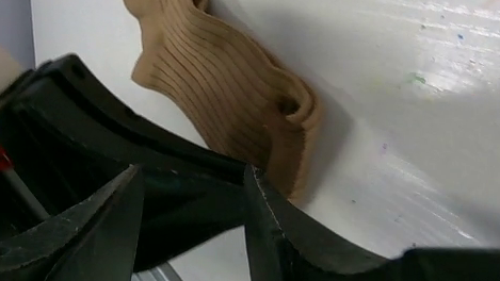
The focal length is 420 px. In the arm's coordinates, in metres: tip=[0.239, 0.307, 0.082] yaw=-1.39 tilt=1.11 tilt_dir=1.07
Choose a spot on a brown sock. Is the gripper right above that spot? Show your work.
Brown sock: pixel (254, 112)
Spot straight below the gripper: (317, 147)
Error right in the image ≈ -0.038 m
Error up in the image ≈ 0.008 m
Image right, in the arm's axes = (cos(yaw), sin(yaw)) = (cos(-1.39), sin(-1.39)) = (0.180, -0.984)
Image up, in the arm's axes = (-sin(yaw), cos(yaw)) = (0.984, 0.180)
Move = error right · image right + error up · image up = -0.038 · (0.180, -0.984) + 0.008 · (0.984, 0.180) = (0.001, 0.039) m
Goal = tip + move = (0.239, 0.307) + (0.001, 0.039) = (0.240, 0.346) m
Length of the move = √(0.001² + 0.039²) = 0.039 m
Lined up (within 0.02 m)? 0.039 ≥ 0.02, so no
